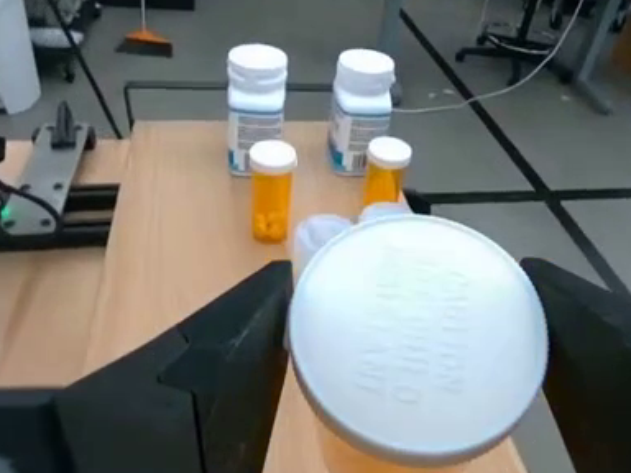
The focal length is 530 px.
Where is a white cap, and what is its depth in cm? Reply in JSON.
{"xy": [418, 324], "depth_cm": 9.0}
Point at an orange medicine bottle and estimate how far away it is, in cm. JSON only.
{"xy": [271, 153], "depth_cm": 29.8}
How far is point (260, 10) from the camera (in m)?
3.396
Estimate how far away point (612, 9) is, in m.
2.751
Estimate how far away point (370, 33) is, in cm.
333.2
